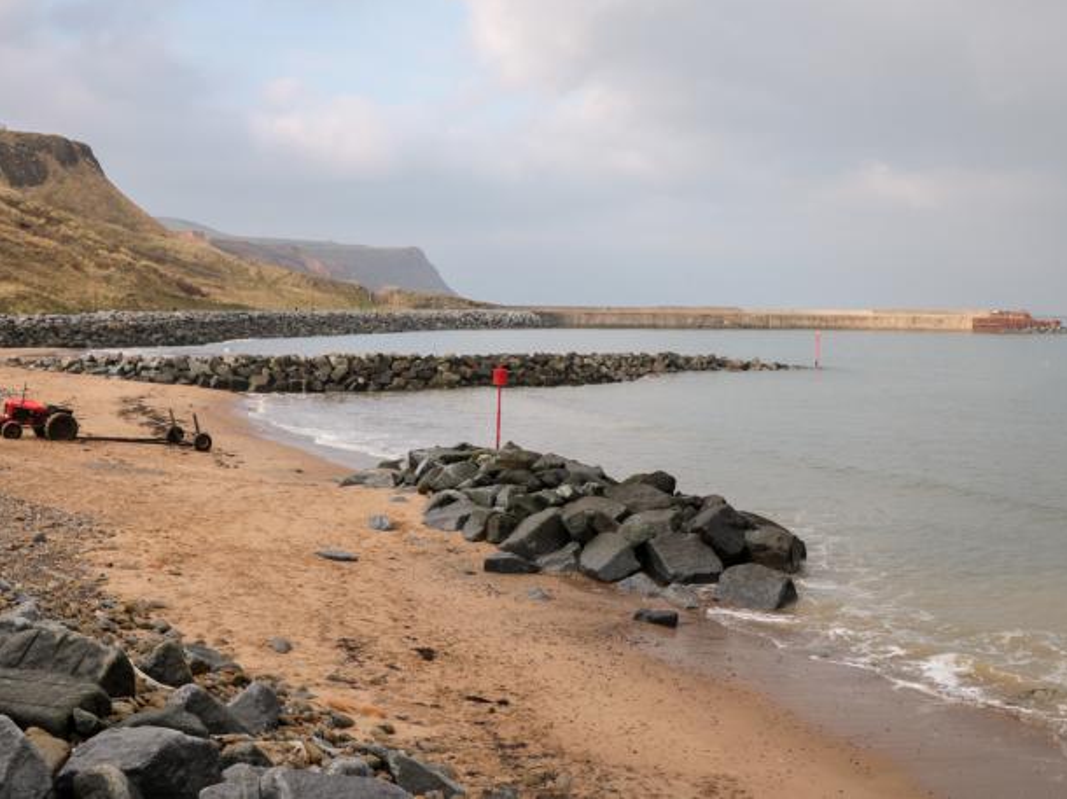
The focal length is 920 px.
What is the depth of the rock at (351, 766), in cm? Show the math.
Opposite edges: (324, 768), (372, 771)
Actual size ~ 29.3 cm
Apparent size = sqrt((372 - 324)**2 + (771 - 768)**2) = 48 px
Depth = focal length * actual size / apparent size = 920 * 29.3 / 48 = 561.6 cm
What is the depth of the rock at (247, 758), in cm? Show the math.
Opposite edges: (220, 761), (272, 761)
Actual size ~ 29.9 cm
Apparent size = 272 - 220 = 52 px
Depth = focal length * actual size / apparent size = 920 * 29.9 / 52 = 529.0 cm
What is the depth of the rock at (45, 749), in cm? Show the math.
Opposite edges: (28, 727), (59, 770)
Actual size ~ 26.3 cm
Apparent size = sqrt((59 - 28)**2 + (770 - 727)**2) = 53 px
Depth = focal length * actual size / apparent size = 920 * 26.3 / 53 = 456.5 cm
